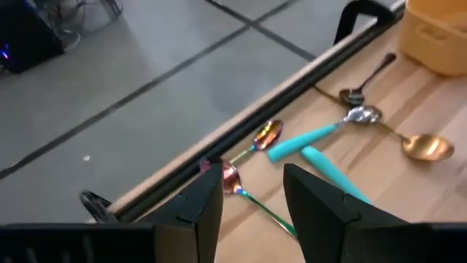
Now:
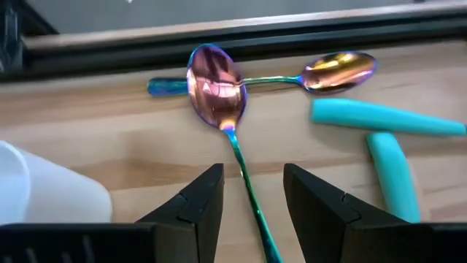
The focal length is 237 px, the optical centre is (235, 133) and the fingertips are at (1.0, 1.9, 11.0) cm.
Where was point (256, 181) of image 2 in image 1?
[267, 204]
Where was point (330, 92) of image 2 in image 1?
[272, 144]
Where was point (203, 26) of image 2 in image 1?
[198, 148]
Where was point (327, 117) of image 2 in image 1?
[278, 156]
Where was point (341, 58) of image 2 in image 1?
[265, 127]
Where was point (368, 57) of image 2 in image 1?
[276, 121]
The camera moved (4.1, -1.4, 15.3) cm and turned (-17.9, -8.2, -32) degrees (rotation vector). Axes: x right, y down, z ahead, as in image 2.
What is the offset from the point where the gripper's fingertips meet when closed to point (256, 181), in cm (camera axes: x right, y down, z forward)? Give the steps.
In image 1: (267, 204)
Lens distortion: small
Without the rotation = (267, 204) rotated by (17.9, 8.2, 32) degrees = (277, 147)
Shift in y = 147 − 181 = -34 px
Pixels from centre = 147 − 133 = 14 px
Depth = (focal length × move down − pixels from centre × move ahead) / shift = (237 × (-1.4) − 14 × 15.3) / (-34) = (-331.8 − 214.2) / (-34) = -546 / (-34) = 16.1 cm
Right of the camera = (x − centre x) × depth / focal length = (256 − 235) × 16.1 / 237 = 1.4 cm
Down from the camera = (y − centre y) × depth / focal length = (181 − 133) × 16.1 / 237 = 3.3 cm
From the fingertips = (right, down, depth) − fingertips = (1.4, 3.3, 16.1) − (1.0, 1.9, 11.0) = (0.4, 1.4, 5.1) cm
Between the fingers? no
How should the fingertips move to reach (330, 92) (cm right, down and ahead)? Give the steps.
In image 1: (272, 144)
Lens distortion: small
Without the rotation = (272, 144) rotated by (17.9, 8.2, 32) degrees = (316, 101)
Shift in x = 316 − 330 = -14 px
Pixels from centre = 316 − 235 = 81 px
Depth = (focal length × move right − pixels from centre × move ahead) / shift = (237 × 4.1 − 81 × 15.3) / (-14) = (971.7 − 1239.3) / (-14) = -267.6 / (-14) = 19.1 cm
Right of the camera = (x − centre x) × depth / focal length = (330 − 235) × 19.1 / 237 = 7.7 cm
Down from the camera = (y − centre y) × depth / focal length = (92 − 133) × 19.1 / 237 = -3.3 cm
From the fingertips = (right, down, depth) − fingertips = (7.7, -3.3, 19.1) − (1.0, 1.9, 11.0) = (6.7, -5.2, 8.1) cm
Between the fingers? no
